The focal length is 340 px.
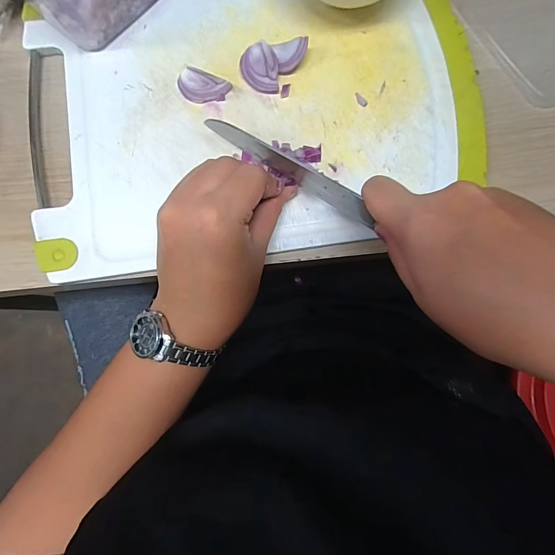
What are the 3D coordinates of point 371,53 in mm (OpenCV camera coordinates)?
(78, -185, 273)

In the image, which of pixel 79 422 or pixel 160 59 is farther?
pixel 160 59

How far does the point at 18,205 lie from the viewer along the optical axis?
0.274 metres

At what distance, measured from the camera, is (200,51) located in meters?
0.276

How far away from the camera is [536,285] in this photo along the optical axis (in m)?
0.131

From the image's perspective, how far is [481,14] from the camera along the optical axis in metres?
0.285

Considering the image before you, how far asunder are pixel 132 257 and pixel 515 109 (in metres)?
0.337

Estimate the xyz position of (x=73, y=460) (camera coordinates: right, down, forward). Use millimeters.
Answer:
(-133, 119, 224)

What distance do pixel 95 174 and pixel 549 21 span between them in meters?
0.406

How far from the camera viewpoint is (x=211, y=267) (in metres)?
0.187

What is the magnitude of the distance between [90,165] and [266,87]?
0.151 metres

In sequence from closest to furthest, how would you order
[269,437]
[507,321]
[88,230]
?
1. [507,321]
2. [269,437]
3. [88,230]

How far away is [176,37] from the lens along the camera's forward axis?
0.277 meters

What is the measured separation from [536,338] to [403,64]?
0.805 feet

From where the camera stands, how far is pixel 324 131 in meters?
0.267

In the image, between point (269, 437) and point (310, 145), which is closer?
point (269, 437)

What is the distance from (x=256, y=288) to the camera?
22.9 centimetres

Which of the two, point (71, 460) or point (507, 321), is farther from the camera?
point (71, 460)

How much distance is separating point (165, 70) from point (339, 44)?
0.475 ft

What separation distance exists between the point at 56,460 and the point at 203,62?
1.035ft

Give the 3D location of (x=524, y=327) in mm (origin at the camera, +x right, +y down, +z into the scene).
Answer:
(99, 20, 133)

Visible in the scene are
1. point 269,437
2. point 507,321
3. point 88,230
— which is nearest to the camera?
point 507,321

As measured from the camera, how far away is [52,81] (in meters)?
0.283
